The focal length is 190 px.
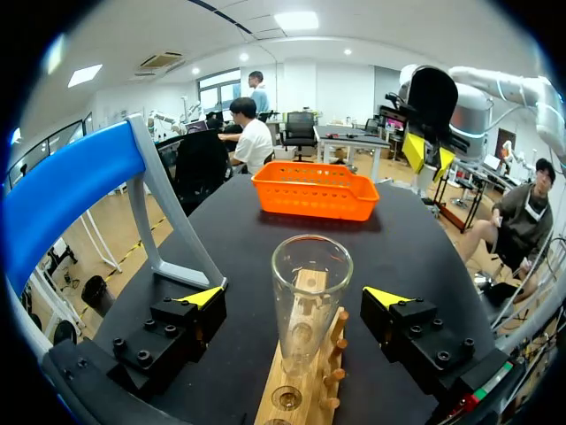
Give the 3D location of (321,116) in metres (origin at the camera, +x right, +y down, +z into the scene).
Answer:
(0.780, -2.770, 4.372)

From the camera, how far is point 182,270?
11.09 inches

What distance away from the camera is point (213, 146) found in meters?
0.929

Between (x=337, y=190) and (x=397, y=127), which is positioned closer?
(x=337, y=190)

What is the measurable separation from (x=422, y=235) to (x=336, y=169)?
0.291 metres

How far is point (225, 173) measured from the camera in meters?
1.059

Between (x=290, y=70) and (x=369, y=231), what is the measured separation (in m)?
5.127

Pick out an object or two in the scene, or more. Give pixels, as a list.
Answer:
- tube (309, 292)

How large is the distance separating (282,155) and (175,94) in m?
4.066

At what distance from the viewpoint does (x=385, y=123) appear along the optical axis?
3.897 m

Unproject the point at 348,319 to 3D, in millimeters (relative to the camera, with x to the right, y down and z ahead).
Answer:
(79, 136, 228)

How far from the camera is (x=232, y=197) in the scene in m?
0.540

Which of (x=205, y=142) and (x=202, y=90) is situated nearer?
(x=205, y=142)

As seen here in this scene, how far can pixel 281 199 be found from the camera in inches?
16.87

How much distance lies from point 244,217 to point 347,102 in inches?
196.67

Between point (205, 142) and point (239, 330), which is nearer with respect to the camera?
point (239, 330)

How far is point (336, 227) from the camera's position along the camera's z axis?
0.409 metres

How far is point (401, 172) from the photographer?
3.226 metres
